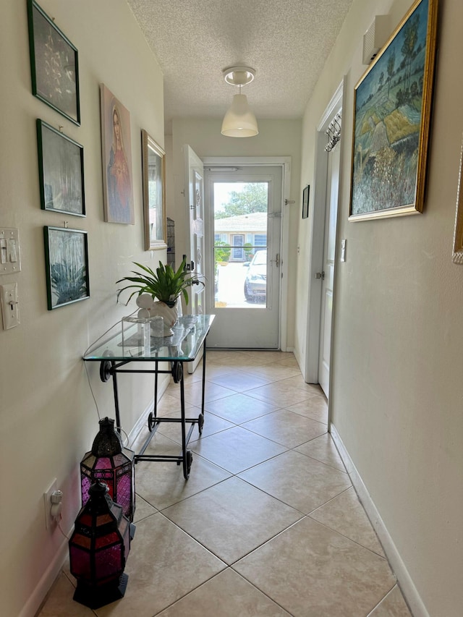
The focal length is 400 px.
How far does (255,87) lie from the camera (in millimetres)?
3283

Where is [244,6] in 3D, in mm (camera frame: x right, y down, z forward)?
(73, -1657, 2180)

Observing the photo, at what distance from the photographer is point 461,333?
3.44 feet

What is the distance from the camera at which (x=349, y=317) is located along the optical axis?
7.18 ft

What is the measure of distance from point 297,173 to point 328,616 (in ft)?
12.5

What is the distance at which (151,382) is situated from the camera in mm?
2939

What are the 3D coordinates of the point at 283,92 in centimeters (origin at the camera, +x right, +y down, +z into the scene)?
(44, -185, 341)

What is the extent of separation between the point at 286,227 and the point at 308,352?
4.93 ft

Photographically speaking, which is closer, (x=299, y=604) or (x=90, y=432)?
(x=299, y=604)

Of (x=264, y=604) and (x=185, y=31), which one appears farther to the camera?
(x=185, y=31)

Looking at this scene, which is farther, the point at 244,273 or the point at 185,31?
the point at 244,273

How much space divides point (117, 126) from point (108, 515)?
1.79 meters

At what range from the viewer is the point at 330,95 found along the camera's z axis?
8.86 feet

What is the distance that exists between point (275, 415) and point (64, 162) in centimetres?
210

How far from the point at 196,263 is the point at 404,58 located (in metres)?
2.53

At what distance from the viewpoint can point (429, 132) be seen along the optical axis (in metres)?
1.22

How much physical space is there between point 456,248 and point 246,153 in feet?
11.4

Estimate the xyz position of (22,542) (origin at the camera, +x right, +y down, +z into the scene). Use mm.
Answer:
(-640, 714, 1216)

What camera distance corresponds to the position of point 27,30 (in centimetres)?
121

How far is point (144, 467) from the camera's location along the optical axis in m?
2.17

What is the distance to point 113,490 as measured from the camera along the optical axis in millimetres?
1582

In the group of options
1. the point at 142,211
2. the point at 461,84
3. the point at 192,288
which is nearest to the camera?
the point at 461,84

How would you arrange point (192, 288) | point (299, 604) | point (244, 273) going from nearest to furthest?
point (299, 604)
point (192, 288)
point (244, 273)
